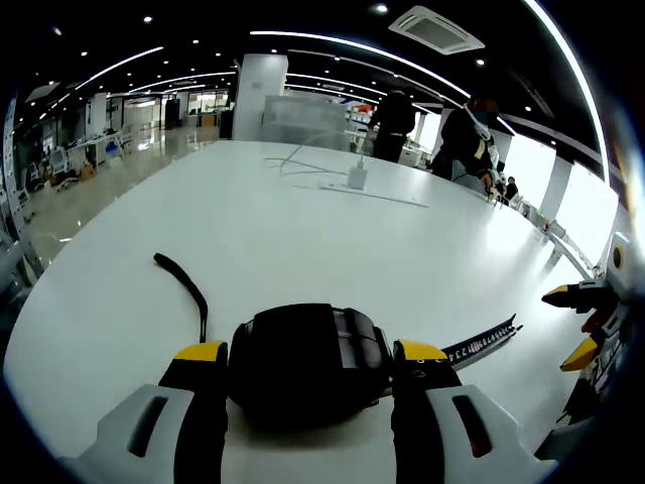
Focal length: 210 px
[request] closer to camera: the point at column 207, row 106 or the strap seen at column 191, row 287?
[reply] strap seen at column 191, row 287
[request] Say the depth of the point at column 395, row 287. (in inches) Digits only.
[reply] 9.3
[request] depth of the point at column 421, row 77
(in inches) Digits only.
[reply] 144.0
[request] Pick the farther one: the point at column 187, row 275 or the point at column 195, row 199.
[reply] point at column 195, row 199
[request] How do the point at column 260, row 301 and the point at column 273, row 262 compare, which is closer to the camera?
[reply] point at column 260, row 301
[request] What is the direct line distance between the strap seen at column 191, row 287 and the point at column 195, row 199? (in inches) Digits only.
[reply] 8.9
